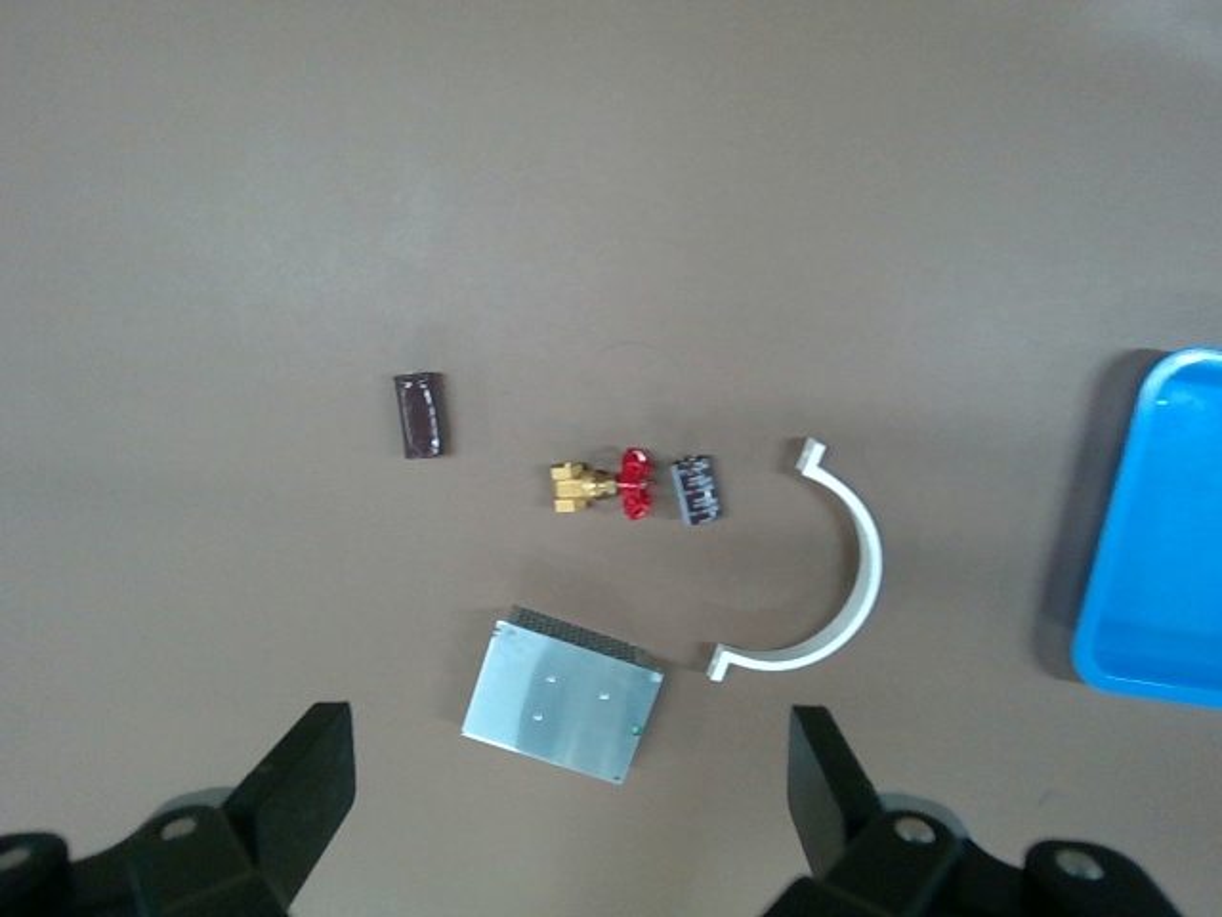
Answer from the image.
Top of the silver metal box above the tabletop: 3.8cm.
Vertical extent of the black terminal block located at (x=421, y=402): 1.9cm.
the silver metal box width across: 12.9cm.
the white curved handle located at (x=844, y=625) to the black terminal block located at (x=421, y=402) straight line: 35.9cm.
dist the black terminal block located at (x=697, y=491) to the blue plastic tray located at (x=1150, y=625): 38.1cm.
